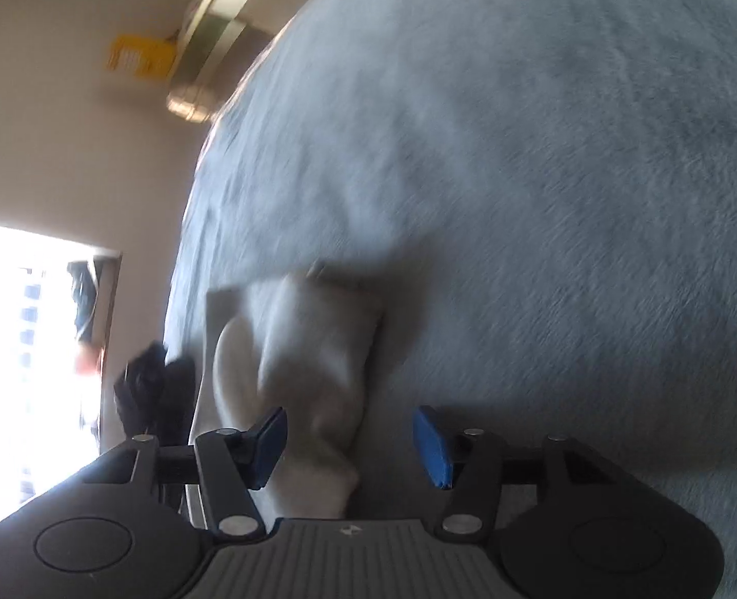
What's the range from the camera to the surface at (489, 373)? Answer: 12.6 centimetres
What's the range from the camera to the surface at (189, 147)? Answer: 126.9 centimetres
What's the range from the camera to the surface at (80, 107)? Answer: 100.6 centimetres
